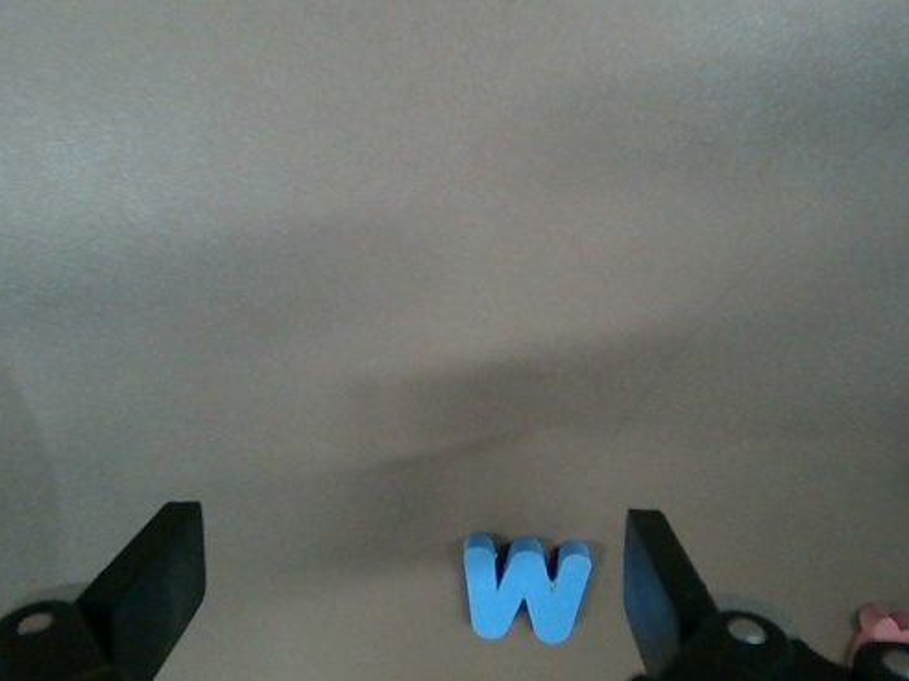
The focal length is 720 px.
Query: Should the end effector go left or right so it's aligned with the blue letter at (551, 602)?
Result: Right
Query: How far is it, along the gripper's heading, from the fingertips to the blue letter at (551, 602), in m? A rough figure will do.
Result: About 0.05 m
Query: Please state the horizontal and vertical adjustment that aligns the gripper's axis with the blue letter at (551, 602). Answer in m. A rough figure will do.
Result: Right 0.04 m, down 0.04 m
